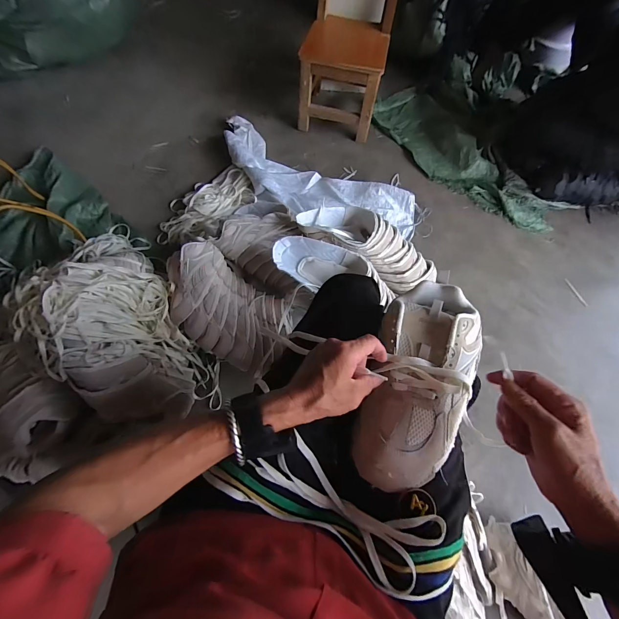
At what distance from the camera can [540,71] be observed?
1.669 m

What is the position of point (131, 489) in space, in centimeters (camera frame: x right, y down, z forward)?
(-14.0, 14.1, 24.7)

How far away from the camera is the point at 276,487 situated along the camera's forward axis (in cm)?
36.8

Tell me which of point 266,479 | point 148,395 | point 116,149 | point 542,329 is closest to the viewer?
point 266,479

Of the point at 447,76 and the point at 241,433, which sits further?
the point at 447,76

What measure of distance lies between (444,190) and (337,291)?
41.23 inches

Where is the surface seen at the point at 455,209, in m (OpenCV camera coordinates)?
(0.582, -0.399, 1.257)

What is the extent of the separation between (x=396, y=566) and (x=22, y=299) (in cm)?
100.8

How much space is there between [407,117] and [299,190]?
2.336 feet

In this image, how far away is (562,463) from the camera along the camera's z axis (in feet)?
0.900

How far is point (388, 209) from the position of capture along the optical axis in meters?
1.238

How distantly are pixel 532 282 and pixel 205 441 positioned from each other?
4.286ft

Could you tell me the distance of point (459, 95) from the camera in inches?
60.28

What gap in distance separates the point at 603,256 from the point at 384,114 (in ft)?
3.768

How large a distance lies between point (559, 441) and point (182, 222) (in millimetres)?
1317

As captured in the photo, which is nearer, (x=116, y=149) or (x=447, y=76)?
(x=447, y=76)

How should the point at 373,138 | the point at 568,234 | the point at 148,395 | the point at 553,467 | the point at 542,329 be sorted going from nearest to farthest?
1. the point at 553,467
2. the point at 148,395
3. the point at 542,329
4. the point at 568,234
5. the point at 373,138

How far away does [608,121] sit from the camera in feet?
3.470

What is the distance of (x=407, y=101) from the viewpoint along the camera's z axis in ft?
5.307

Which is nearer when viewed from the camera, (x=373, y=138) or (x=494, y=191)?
(x=494, y=191)

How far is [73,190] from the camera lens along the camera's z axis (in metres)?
1.542

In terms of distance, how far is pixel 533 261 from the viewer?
1208 mm

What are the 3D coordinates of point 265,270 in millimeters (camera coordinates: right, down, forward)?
(-140, -124, 995)
